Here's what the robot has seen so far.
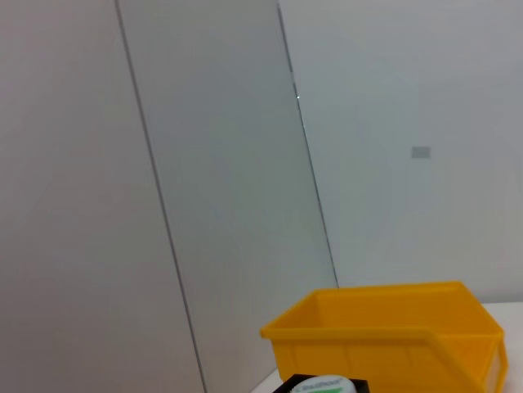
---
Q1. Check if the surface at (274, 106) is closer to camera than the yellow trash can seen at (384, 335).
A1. no

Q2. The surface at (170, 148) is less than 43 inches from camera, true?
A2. yes

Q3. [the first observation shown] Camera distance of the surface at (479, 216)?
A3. 31.8 inches

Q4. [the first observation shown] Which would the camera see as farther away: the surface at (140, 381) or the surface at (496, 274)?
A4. the surface at (496, 274)

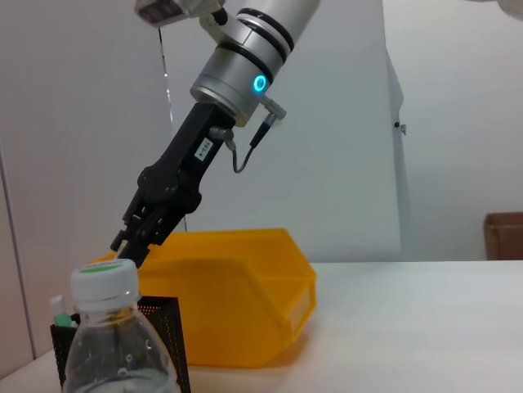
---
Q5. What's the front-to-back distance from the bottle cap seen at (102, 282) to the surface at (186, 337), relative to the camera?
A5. 11.2 inches

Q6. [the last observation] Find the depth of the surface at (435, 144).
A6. 105.0 inches

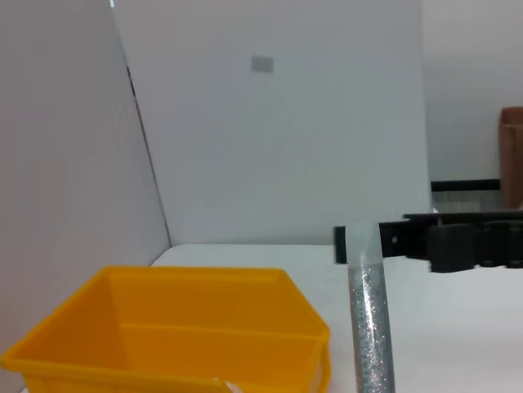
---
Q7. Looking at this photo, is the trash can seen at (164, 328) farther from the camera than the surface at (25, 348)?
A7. yes

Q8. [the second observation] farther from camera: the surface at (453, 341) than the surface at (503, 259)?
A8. no

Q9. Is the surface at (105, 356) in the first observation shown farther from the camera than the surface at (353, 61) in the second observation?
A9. no

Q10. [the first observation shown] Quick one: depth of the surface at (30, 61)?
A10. 19.4 inches

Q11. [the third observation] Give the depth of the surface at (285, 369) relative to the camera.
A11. 17.4 inches

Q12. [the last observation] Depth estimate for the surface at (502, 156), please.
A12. 93.9 inches

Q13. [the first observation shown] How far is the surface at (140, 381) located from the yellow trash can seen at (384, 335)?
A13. 10.4 inches

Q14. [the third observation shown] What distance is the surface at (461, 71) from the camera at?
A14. 94.9 inches

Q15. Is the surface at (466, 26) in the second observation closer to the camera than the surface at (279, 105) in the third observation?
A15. no

